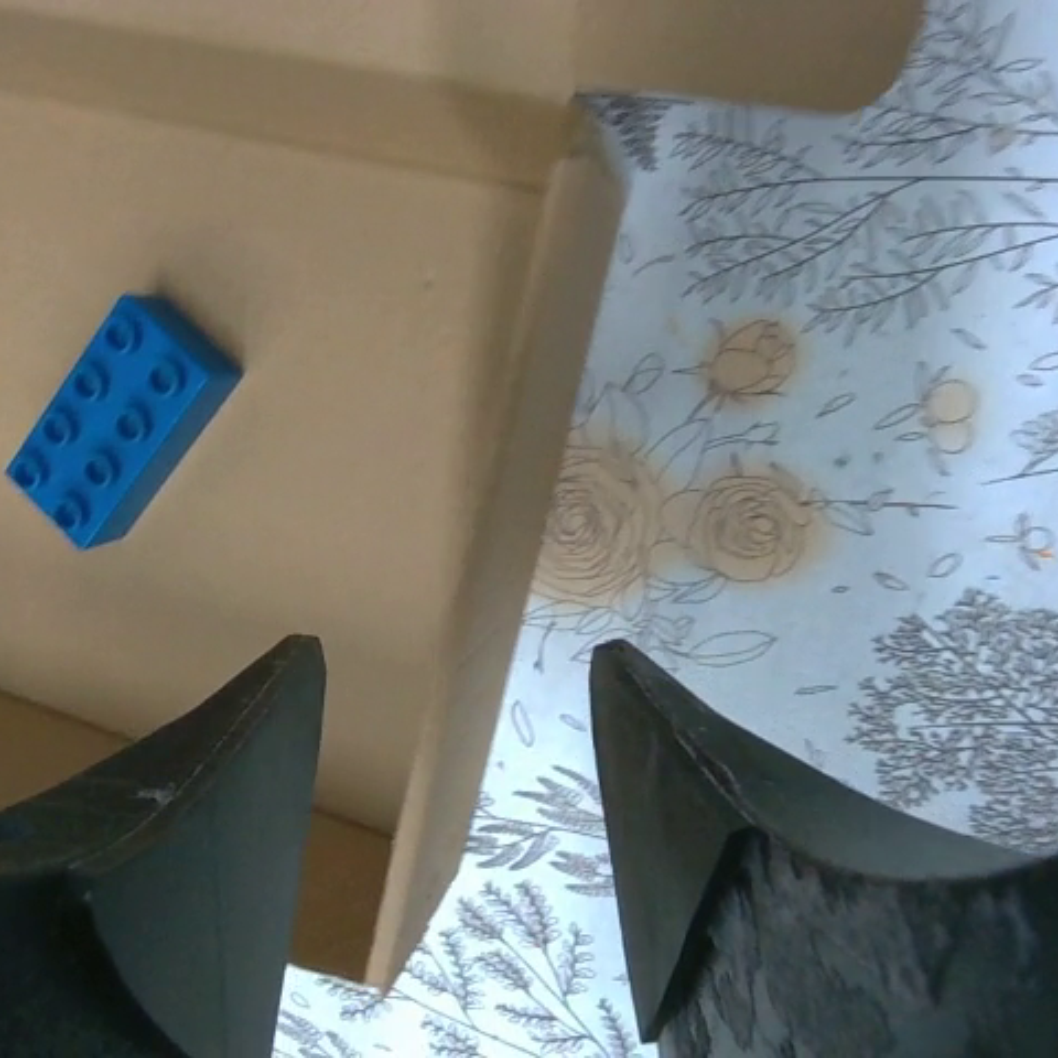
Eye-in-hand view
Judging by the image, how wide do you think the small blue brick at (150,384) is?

Probably around 35 mm.

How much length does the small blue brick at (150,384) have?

Somewhere around 65 mm.

